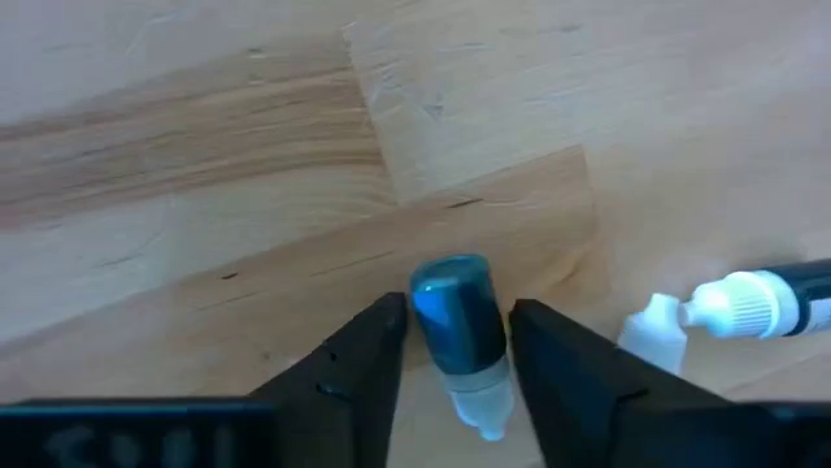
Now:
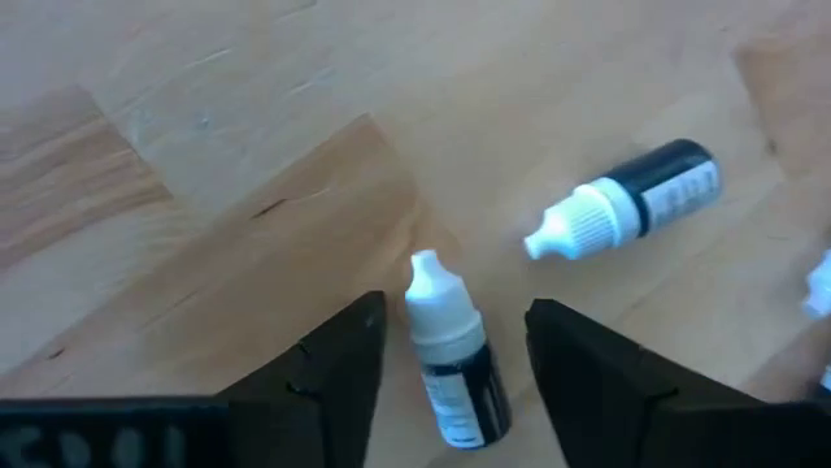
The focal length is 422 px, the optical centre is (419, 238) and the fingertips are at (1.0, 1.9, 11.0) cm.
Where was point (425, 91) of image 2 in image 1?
[639, 141]
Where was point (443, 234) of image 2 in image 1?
[601, 274]
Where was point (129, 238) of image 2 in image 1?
[333, 190]
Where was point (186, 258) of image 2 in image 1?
[375, 225]
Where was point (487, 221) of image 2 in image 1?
[644, 276]
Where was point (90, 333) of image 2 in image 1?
[267, 266]
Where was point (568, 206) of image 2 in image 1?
[731, 287]
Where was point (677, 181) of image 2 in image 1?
out of view
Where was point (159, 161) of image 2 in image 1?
[385, 128]
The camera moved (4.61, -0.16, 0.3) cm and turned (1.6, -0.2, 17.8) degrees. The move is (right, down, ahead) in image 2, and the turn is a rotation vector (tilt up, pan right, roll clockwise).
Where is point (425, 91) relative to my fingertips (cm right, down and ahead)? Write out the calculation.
In image 1: (639, 141)
Lens distortion: small
Without the rotation = (639, 141) rotated by (-1.6, 0.2, -17.8) degrees = (601, 91)
Shift in x = 601 − 425 = 176 px
Pixels from centre = 601 − 419 = 182 px
Depth = (focal length × move right − pixels from centre × move ahead) ÷ shift = (422 × 4.61 − 182 × 0.3) ÷ 176 = (1945.42 − 54.6) ÷ 176 = 1890.82 ÷ 176 = 10.7 cm
Right of the camera = (x − centre x) × depth ÷ focal length = (425 − 419) × 10.7 ÷ 422 = 0.2 cm
Down from the camera = (y − centre y) × depth ÷ focal length = (91 − 238) × 10.7 ÷ 422 = -3.7 cm
Offset = (right, down, depth) − fingertips = (0.2, -3.7, 10.7) − (1.0, 1.9, 11.0) = (-0.8, -5.6, -0.3) cm
If I closed now, would that point be between the fingertips? no
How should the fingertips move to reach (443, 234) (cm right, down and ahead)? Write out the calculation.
In image 1: (601, 274)
Lens distortion: small
Without the rotation = (601, 274) rotated by (-1.6, 0.2, -17.8) degrees = (607, 228)
Shift in x = 607 − 443 = 164 px
Pixels from centre = 607 − 419 = 188 px
Depth = (focal length × move right − pixels from centre × move ahead) ÷ shift = (422 × 4.61 − 188 × 0.3) ÷ 164 = (1945.42 − 56.4) ÷ 164 = 1889.02 ÷ 164 = 11.5 cm
Right of the camera = (x − centre x) × depth ÷ focal length = (443 − 419) × 11.5 ÷ 422 = 0.7 cm
Down from the camera = (y − centre y) × depth ÷ focal length = (234 − 238) × 11.5 ÷ 422 = -0.1 cm
Offset = (right, down, depth) − fingertips = (0.7, -0.1, 11.5) − (1.0, 1.9, 11.0) = (-0.3, -2.0, 0.5) cm
If I closed now, would that point be between the fingertips? maybe
